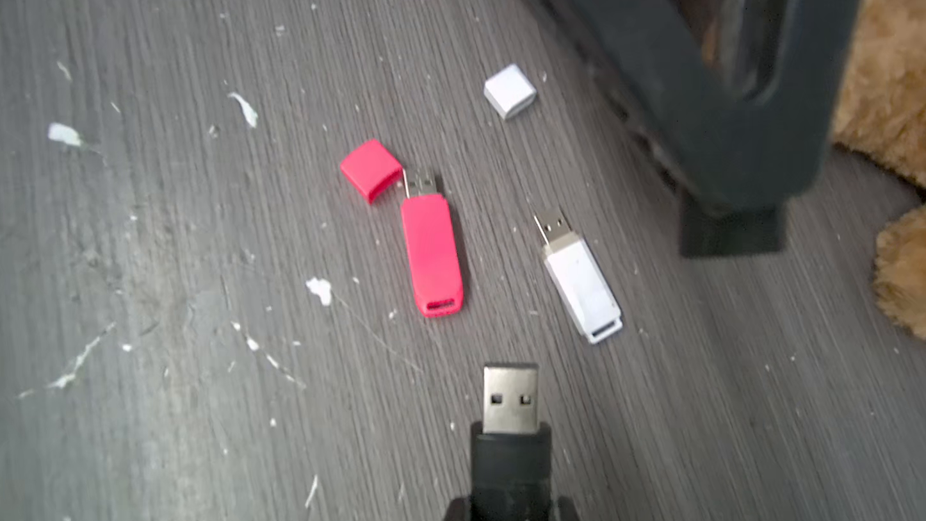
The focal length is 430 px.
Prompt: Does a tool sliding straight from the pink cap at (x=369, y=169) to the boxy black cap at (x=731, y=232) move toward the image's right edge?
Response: yes

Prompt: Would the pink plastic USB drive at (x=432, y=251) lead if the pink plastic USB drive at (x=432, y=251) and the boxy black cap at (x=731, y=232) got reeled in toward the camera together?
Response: no

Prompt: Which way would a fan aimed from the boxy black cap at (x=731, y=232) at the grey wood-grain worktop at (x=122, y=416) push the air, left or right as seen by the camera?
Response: left

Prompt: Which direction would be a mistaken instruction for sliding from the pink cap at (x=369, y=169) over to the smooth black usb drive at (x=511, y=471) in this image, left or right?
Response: left

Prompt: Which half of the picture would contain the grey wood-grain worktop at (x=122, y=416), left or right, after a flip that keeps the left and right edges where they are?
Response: left

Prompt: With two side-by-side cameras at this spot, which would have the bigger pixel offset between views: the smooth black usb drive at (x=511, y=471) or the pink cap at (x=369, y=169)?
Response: the smooth black usb drive

